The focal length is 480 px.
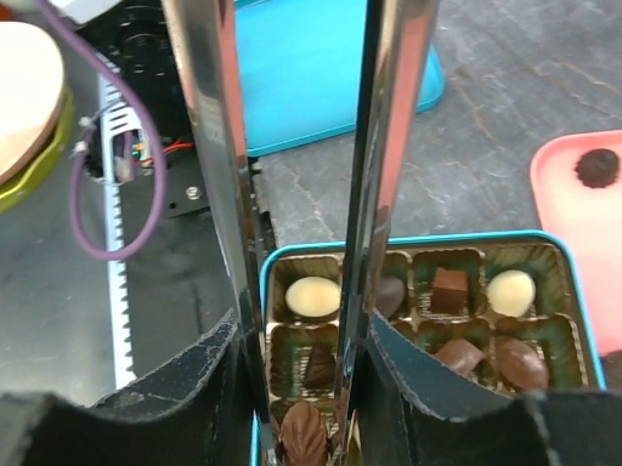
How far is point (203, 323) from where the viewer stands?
346 millimetres

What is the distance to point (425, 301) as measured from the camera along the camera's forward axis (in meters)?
0.301

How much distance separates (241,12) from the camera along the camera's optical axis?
0.474m

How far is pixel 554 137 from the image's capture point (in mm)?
361

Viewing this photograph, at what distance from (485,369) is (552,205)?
0.432 ft

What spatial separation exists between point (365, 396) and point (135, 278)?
0.301 m

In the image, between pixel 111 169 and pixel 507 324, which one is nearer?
pixel 507 324

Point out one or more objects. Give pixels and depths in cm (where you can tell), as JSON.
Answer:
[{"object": "teal box", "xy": [411, 242], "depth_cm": 28.6}, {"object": "dark square block", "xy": [450, 289], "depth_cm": 28.8}, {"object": "leaf-shaped chocolate", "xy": [304, 441]}]

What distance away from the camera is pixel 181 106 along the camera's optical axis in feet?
1.199

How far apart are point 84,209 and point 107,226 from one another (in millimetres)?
32

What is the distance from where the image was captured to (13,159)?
1.298ft

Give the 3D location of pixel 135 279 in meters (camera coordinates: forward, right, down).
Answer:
(0.371, -0.138, 0.037)

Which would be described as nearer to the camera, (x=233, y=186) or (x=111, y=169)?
(x=233, y=186)

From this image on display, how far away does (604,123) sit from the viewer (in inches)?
14.09

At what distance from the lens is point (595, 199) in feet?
1.087

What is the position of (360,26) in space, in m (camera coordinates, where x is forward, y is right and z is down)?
(0.438, 0.045, -0.190)

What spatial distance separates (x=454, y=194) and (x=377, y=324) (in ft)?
0.863
